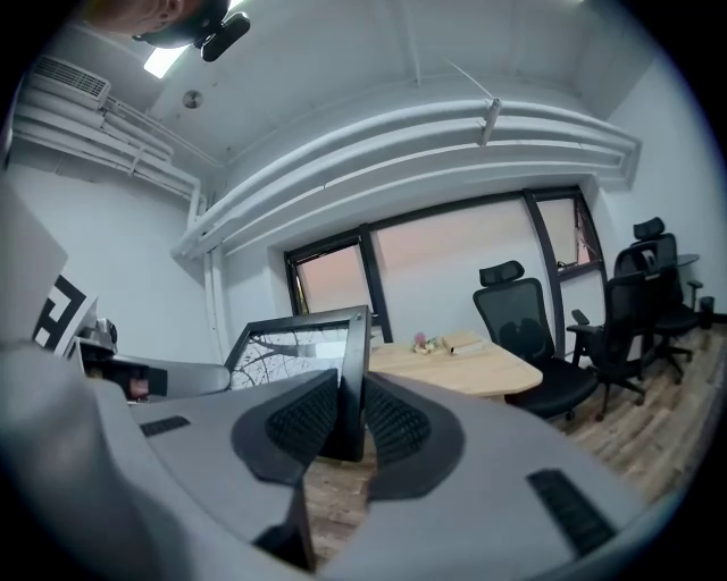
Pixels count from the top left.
**Question:** Point to any table, then give the depth in centimetres.
**Answer:** (x=456, y=363), 59.7 centimetres

**Question:** Does the camera see pixel (x=423, y=398) from a shorter distance than pixel (x=344, y=360)? Write 1 for yes and 0 for no.
**Answer:** 1

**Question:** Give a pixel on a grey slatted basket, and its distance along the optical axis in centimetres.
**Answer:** The camera can't see the grey slatted basket from here.

